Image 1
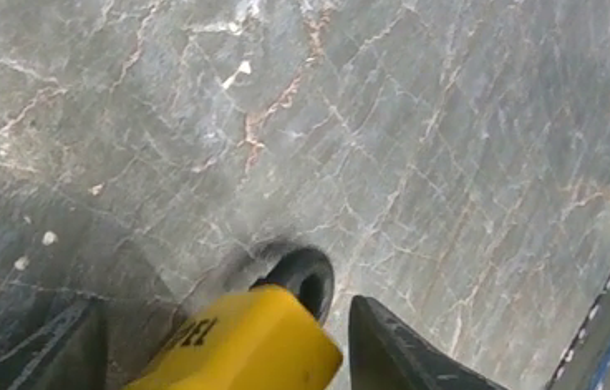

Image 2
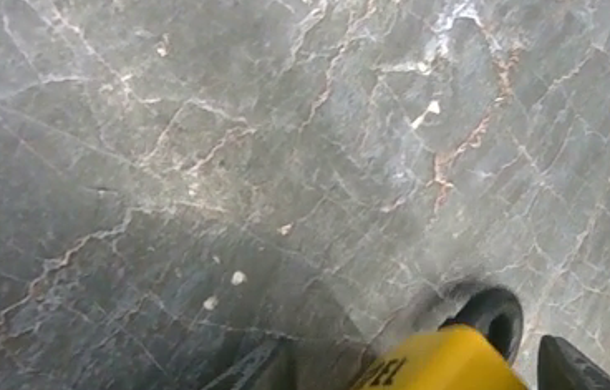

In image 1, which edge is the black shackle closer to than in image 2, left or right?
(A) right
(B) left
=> B
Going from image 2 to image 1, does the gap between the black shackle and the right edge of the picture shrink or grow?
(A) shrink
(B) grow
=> B
